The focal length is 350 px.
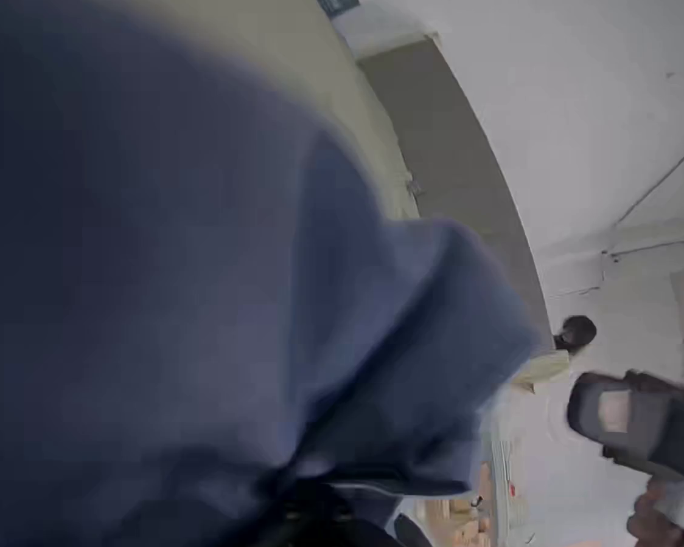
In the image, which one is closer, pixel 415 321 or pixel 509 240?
pixel 415 321

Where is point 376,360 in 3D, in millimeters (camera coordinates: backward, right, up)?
(-116, 12, -30)

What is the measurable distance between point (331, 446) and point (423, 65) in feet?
4.076

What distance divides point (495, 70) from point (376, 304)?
1.700 meters

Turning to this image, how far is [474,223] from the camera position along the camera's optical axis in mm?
866

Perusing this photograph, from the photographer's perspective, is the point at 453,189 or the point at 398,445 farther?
the point at 453,189

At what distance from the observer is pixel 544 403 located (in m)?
2.058

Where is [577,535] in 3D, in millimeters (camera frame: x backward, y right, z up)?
(-1630, 1815, -1775)

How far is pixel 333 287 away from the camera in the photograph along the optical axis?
0.113 metres

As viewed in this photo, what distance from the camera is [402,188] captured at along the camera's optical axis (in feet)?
2.516

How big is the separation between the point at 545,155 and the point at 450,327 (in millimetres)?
2121

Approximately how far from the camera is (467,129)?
93.6 centimetres

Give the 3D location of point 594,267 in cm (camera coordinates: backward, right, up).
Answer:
(-267.5, 232.1, 17.7)

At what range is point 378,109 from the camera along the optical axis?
0.882 metres

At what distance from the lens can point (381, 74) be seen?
106.8 cm

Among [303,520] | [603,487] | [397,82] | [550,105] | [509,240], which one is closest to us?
[303,520]

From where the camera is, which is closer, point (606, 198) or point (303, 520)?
point (303, 520)

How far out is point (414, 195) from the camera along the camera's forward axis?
92.1cm

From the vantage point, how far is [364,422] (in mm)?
111

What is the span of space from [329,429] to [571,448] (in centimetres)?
267.7

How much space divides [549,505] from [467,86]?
265.2cm

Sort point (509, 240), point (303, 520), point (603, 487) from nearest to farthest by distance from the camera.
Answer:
point (303, 520), point (509, 240), point (603, 487)

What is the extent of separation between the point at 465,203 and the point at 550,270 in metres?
2.438
